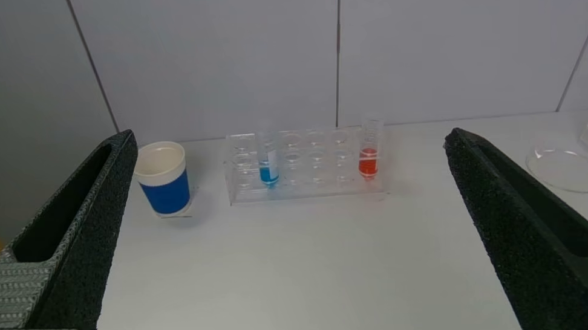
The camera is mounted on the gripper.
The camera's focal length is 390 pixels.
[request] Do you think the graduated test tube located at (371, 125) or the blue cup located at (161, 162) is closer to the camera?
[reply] blue cup
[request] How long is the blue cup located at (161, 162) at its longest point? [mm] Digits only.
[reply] 109
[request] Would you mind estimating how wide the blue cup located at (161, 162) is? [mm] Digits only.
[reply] 65
